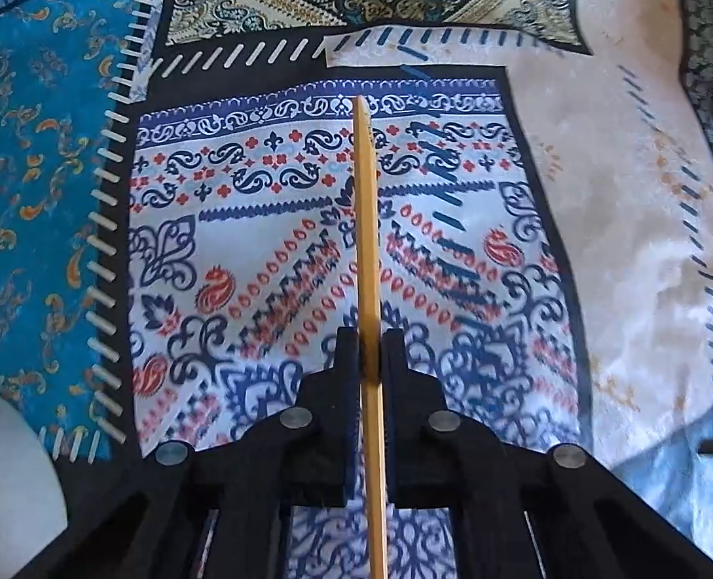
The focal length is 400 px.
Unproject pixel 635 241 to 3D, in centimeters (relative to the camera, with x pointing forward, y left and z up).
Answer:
(15.4, -12.9, 1.9)

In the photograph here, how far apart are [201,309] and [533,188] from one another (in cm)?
14.0

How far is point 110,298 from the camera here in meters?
0.132

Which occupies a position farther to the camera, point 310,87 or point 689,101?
point 689,101

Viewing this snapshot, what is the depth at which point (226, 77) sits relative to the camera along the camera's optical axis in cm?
15.2

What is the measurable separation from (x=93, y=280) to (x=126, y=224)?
0.085ft

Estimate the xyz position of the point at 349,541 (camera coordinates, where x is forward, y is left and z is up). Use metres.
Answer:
(0.126, 0.003, -0.092)

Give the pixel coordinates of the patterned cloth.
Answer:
(255, 225)

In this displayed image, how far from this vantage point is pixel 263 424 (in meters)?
0.083

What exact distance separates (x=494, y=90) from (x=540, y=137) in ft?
0.100

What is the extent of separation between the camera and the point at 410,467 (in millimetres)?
73

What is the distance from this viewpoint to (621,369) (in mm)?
144

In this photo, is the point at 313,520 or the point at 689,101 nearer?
the point at 313,520

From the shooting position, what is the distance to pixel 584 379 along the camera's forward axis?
0.141 metres

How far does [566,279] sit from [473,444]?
101mm

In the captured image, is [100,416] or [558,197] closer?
[100,416]

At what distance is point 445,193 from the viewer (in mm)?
150

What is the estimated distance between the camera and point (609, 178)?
0.158m

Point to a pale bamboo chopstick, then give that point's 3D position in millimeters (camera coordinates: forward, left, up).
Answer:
(366, 212), at (126, -3, 24)
